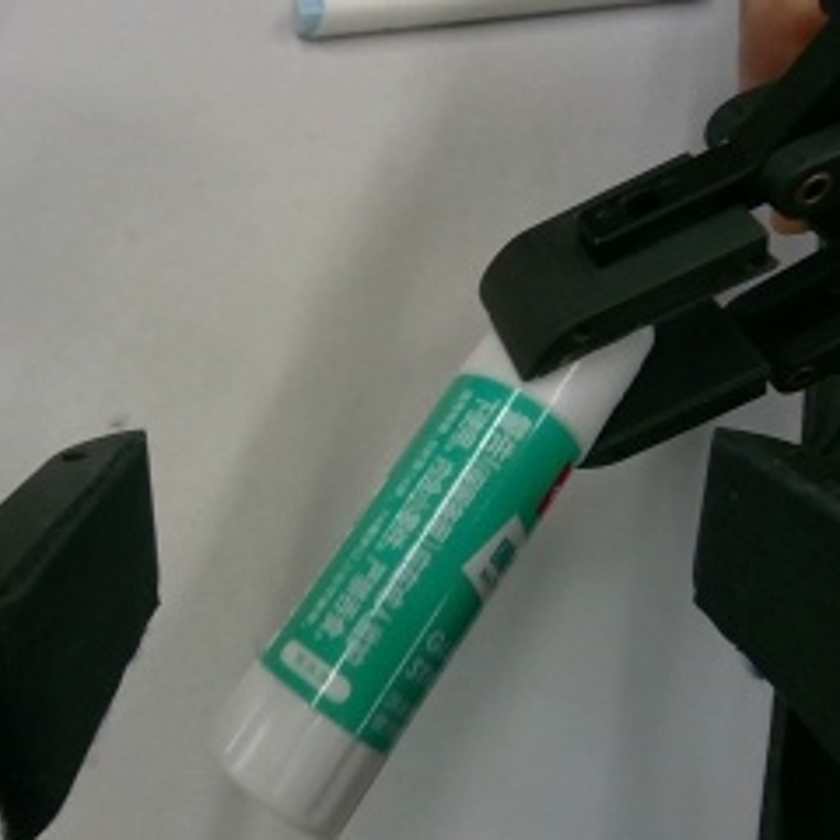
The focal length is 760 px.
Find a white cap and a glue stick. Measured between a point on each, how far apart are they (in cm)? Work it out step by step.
White cap: at (292, 757), depth ~ 10.4 cm
Glue stick: at (327, 694), depth ~ 10.6 cm
Offset in the image plane ~ 0.9 cm
Depth offset = 10.6 - 10.4 = 0.2 cm
Straight-line distance = sqrt(offset in the image plane**2 + depth offset**2) = sqrt(0.9**2 + 0.2**2) = 0.9 cm
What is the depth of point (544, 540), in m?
0.185
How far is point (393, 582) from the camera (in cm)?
11.0
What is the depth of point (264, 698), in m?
0.108
